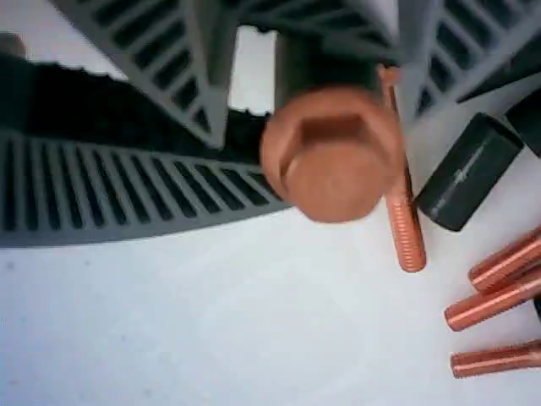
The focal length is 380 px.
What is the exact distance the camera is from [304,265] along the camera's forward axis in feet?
0.889

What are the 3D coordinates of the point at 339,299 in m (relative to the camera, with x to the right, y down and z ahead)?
(0.047, 0.065, 0.261)

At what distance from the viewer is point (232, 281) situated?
0.264 metres

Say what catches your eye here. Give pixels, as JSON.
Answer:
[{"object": "sleeve", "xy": [466, 169]}, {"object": "copper bolt", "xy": [330, 156]}]

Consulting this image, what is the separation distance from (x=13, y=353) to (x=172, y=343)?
0.320 ft

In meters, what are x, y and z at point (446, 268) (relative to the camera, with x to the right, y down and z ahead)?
(0.126, 0.047, 0.275)

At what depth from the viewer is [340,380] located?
0.779ft

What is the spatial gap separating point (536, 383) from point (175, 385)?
0.228 meters

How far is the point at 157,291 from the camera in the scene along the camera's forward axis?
0.258 metres

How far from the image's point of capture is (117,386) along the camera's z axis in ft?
0.757

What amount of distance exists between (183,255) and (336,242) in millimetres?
112

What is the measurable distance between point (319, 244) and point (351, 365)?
8.2cm

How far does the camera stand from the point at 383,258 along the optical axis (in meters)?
0.276

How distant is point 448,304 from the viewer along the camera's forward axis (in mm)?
262

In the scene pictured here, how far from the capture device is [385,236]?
0.284m
